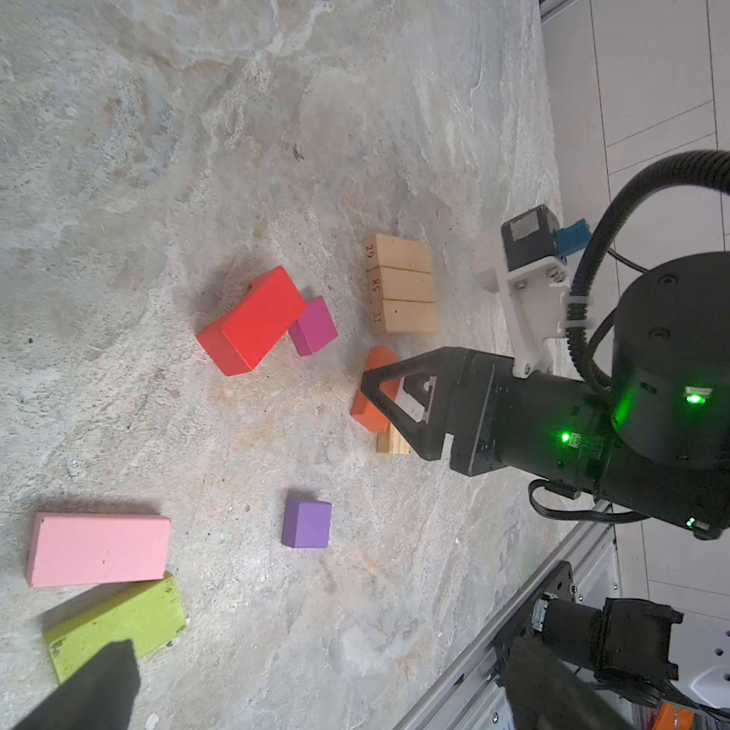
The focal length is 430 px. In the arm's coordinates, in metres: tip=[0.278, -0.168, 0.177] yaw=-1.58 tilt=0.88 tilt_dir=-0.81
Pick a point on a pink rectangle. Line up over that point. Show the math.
Pink rectangle: at (87, 548)
Going straight down, the gripper lands at: (106, 556)
Error right in the image: about -0.009 m
Error up in the image: about 0.005 m
Image right, in the arm's axes = (cos(yaw), sin(yaw)) = (cos(-1.58), sin(-1.58)) = (-0.009, -1.000)
Image up, in the arm's axes = (-sin(yaw), cos(yaw)) = (1.000, -0.009)
Move = error right * image right + error up * image up = -0.009 * (-0.009, -1.000) + 0.005 * (1.000, -0.009) = (0.005, 0.009) m
Target = tip + move = (0.278, -0.168) + (0.005, 0.009) = (0.283, -0.159) m
Length of the move = sqrt(0.005^2 + 0.009^2) = 0.010 m
Already lined up (within 0.02 m)? 0.010 < 0.02, so yes
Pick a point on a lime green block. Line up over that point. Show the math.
Lime green block: at (143, 616)
Going straight down, the gripper lands at: (106, 556)
Error right in the image: about 0.019 m
Error up in the image: about -0.031 m
Image right, in the arm's axes = (cos(yaw), sin(yaw)) = (cos(-1.58), sin(-1.58)) = (-0.009, -1.000)
Image up, in the arm's axes = (-sin(yaw), cos(yaw)) = (1.000, -0.009)
Move = error right * image right + error up * image up = 0.019 * (-0.009, -1.000) + (-0.031) * (1.000, -0.009) = (-0.031, -0.019) m
Target = tip + move = (0.278, -0.168) + (-0.031, -0.019) = (0.247, -0.187) m
Length of the move = sqrt((-0.031)^2 + (-0.019)^2) = 0.036 m
Already lined up (within 0.02 m)? 0.036 >= 0.02, so no
